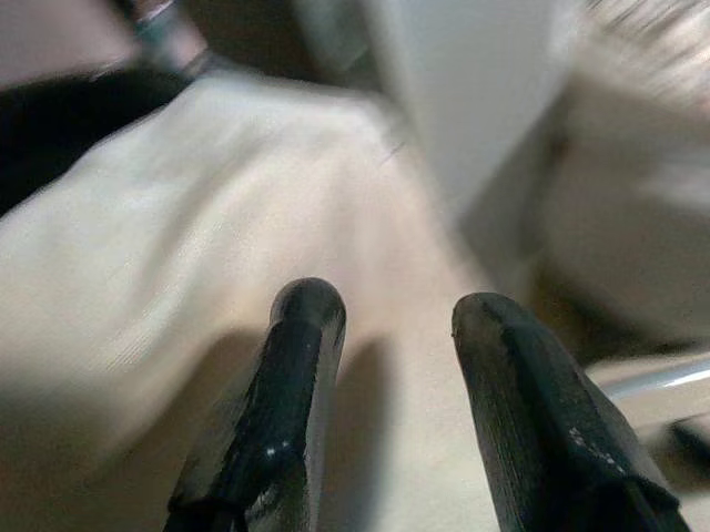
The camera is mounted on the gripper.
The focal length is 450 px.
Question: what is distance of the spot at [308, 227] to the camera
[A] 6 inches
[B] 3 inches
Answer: [A] 6 inches

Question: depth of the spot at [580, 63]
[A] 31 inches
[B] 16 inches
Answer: [B] 16 inches

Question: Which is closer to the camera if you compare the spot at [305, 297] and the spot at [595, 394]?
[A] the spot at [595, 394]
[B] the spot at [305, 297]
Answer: [A] the spot at [595, 394]

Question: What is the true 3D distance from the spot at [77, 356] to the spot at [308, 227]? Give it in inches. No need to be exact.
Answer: 3 inches.

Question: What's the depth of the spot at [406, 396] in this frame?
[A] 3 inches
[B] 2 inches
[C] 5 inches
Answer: [C] 5 inches

